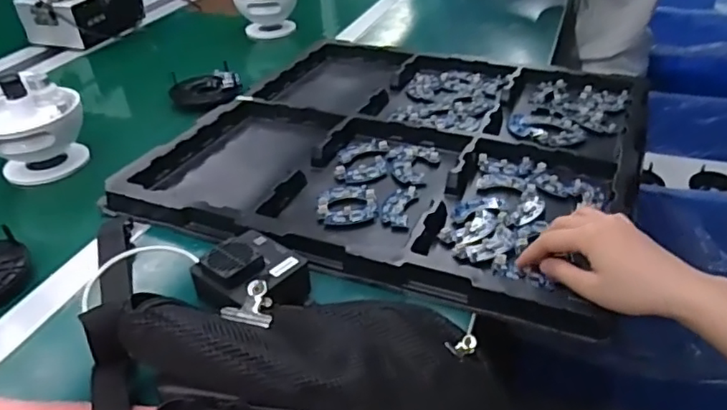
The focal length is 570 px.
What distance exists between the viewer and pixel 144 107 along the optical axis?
1185 millimetres

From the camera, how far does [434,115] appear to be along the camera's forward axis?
30.26 inches

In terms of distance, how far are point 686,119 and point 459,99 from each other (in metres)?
0.69

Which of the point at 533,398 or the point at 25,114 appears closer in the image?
the point at 25,114

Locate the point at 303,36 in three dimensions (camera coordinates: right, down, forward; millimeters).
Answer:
(-203, -577, 2027)

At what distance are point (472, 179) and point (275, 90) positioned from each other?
0.36 metres

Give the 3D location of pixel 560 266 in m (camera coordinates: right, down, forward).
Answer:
(0.164, 0.051, 0.468)

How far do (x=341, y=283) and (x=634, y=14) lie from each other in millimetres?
1072

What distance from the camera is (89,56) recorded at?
1083 mm

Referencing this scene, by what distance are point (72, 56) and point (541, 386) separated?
1.07m

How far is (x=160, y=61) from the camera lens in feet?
4.01

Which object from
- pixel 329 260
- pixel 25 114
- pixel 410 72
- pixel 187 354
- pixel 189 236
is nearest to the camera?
pixel 187 354

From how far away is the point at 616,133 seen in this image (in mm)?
716

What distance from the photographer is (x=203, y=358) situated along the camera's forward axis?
0.38 meters

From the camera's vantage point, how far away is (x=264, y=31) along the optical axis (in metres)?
1.12

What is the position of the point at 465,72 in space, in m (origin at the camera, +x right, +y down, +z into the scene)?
(0.160, -0.206, 0.894)

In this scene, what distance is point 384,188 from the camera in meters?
0.64

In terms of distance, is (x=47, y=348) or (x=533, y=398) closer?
(x=47, y=348)

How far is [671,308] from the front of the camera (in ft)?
1.31

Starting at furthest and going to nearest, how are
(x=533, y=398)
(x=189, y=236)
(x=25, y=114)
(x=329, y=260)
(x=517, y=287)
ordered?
(x=533, y=398) > (x=25, y=114) > (x=189, y=236) > (x=329, y=260) > (x=517, y=287)

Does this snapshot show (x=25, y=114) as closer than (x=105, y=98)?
Yes

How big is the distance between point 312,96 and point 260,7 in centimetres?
27.4

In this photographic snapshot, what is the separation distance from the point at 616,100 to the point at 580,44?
59.0 cm
